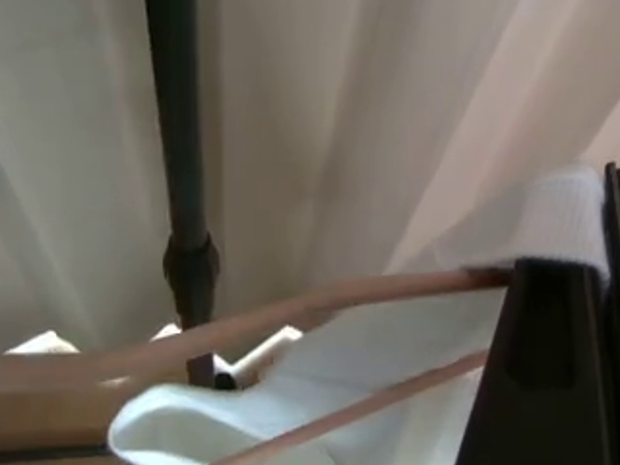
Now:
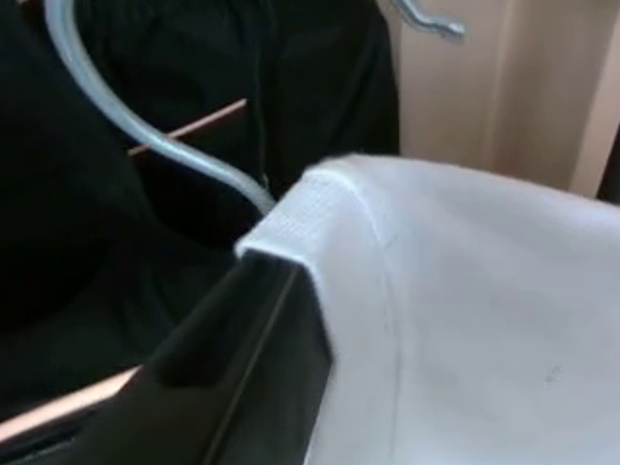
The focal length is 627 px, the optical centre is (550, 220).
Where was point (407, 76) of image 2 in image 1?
out of view
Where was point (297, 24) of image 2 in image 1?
out of view
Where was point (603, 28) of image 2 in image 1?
out of view
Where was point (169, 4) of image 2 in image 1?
out of view
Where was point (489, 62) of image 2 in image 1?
out of view
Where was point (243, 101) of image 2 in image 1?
out of view
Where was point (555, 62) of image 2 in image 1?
out of view
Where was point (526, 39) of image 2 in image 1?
out of view
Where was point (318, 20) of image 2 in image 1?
out of view
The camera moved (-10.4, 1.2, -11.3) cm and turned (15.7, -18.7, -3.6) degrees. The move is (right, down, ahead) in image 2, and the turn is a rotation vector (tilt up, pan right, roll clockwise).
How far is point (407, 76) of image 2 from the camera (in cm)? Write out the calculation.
In image 1: out of view, so can't triangulate
Depth: about 67.9 cm
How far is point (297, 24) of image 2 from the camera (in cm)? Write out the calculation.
In image 1: out of view, so can't triangulate
Depth: about 49.7 cm
